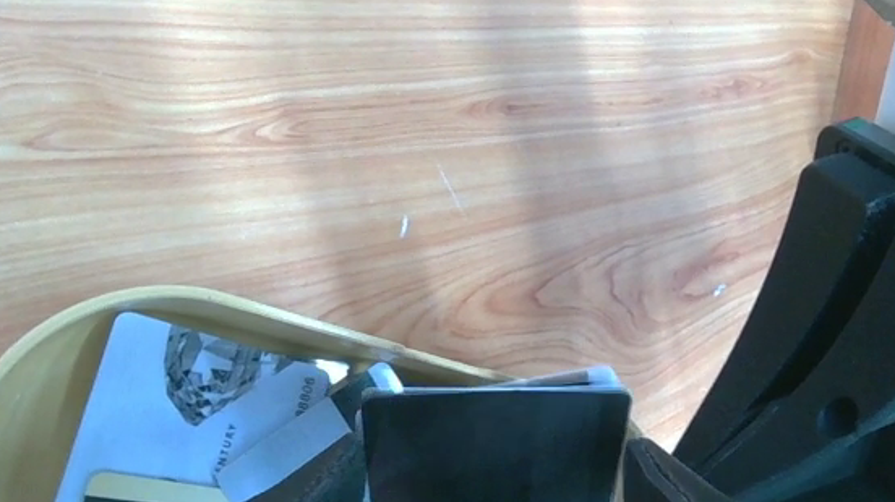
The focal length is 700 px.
- Are my jaws positioned on the left of the white card at pixel (x=192, y=394)?
A. No
B. Yes
- A
- relative to the black card at pixel (x=493, y=459), is the white card at pixel (x=192, y=394) left or right in the picture?
A. right
B. left
- B
